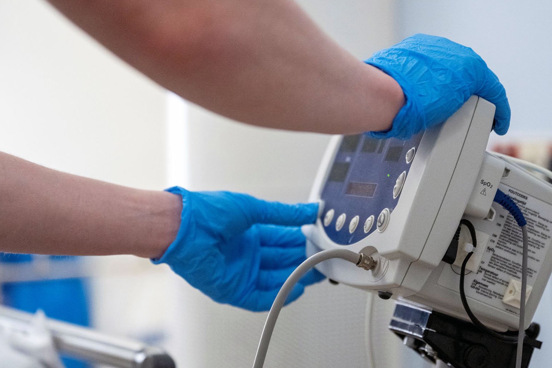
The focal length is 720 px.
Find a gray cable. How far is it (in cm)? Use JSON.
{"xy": [279, 306], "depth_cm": 64.0}
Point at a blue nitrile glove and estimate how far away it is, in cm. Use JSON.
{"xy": [239, 246], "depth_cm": 87.3}
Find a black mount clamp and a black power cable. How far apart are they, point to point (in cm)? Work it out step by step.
Black mount clamp: at (460, 342), depth: about 72.2 cm
Black power cable: at (462, 288), depth: about 66.8 cm
Offset in the image plane: about 6.1 cm
Depth offset = 72.2 - 66.8 = 5.4 cm
Straight-line distance = sqrt(offset in the image plane^2 + depth offset^2) = sqrt(6.1^2 + 5.4^2) = 8.1 cm
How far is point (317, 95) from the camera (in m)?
0.54
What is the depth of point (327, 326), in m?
1.01
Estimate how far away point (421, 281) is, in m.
0.66
